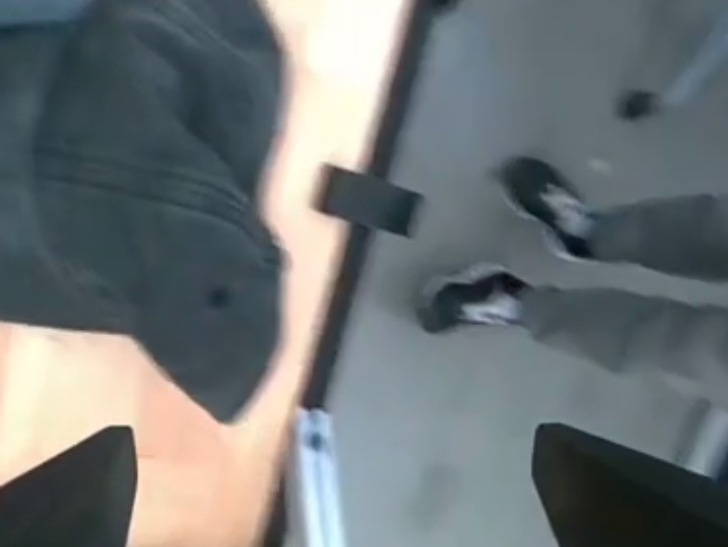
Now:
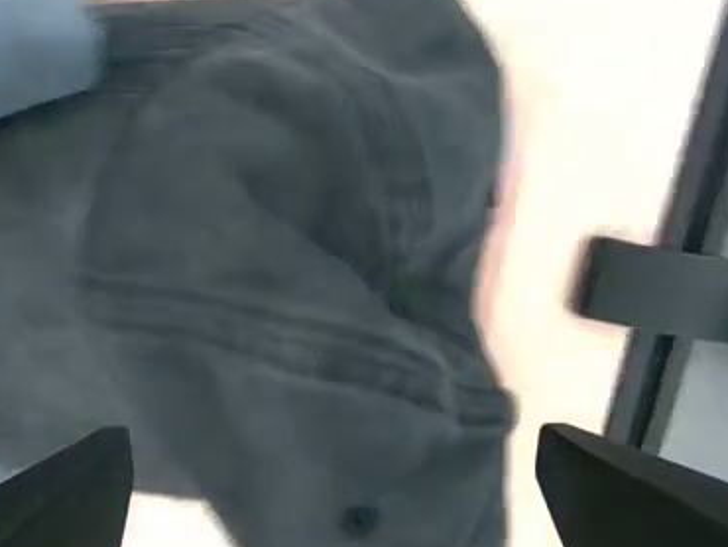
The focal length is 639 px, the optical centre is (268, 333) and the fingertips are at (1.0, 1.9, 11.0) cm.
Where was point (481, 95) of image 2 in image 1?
[271, 73]
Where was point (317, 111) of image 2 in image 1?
[195, 62]
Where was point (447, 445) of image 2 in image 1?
[258, 266]
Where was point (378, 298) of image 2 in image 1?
[230, 170]
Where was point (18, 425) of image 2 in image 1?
out of view
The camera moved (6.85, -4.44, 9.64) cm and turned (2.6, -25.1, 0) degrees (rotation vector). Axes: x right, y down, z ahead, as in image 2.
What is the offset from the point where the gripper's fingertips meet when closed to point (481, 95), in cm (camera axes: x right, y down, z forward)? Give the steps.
Match in image 1: (271, 73)
Lens distortion: small
Without the rotation = (271, 73) rotated by (-2.6, 25.1, 0) degrees = (568, 81)
Parallax in x = 568 − 481 = 87 px
Pixels from centre = 568 − 268 = 300 px
Depth = (focal length × move right − pixels from centre × move ahead) / parallax = (639 × 6.85 − 300 × 9.64) / 87 = (4377.15 − 2892) / 87 = 1485.15 / 87 = 17.1 cm
Right of the camera = (x − centre x) × depth / focal length = (481 − 268) × 17.1 / 639 = 5.7 cm
Down from the camera = (y − centre y) × depth / focal length = (95 − 333) × 17.1 / 639 = -6.4 cm
From the fingertips = (right, down, depth) − fingertips = (5.7, -6.4, 17.1) − (1.0, 1.9, 11.0) = (4.7, -8.3, 6.1) cm
Between the fingers? no
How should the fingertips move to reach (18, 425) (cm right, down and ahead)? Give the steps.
Match in image 1: out of view, so can't triangulate
Depth ≈ 19.8 cm
Right of the camera = (x − centre x) × depth / focal length = (18 − 268) × 19.8 / 639 = -7.7 cm
Down from the camera = (y − centre y) × depth / focal length = (425 − 333) × 19.8 / 639 = 2.9 cm
From the fingertips = (right, down, depth) − fingertips = (-7.7, 2.9, 19.8) − (1.0, 1.9, 11.0) = (-8.7, 1.0, 8.8) cm
Between the fingers? no
